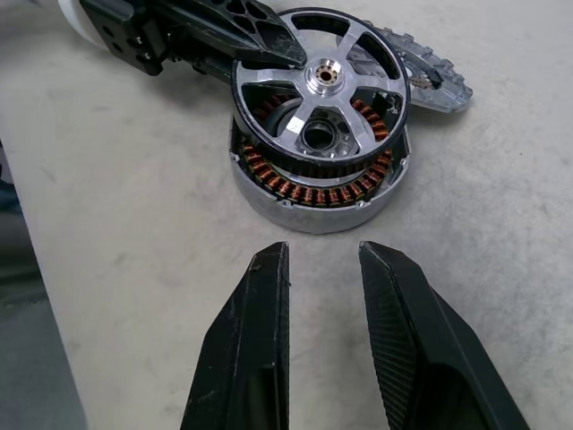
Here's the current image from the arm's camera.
Prompt: Give the 3D distance separating the motor housing near [314, 193] and the surface at [374, 31].
Response: about 86 mm

Prompt: What depth would a depth sensor at the camera report for the surface at [46, 257]?
Response: about 168 mm

Prompt: I'd like the distance from the camera to the motor housing near [314, 193].
Response: about 166 mm

Prompt: the surface at [515, 149] or the surface at [374, 31] nearer to camera
Response: the surface at [374, 31]

Prompt: Depth to the surface at [74, 400], please.
Response: about 146 mm

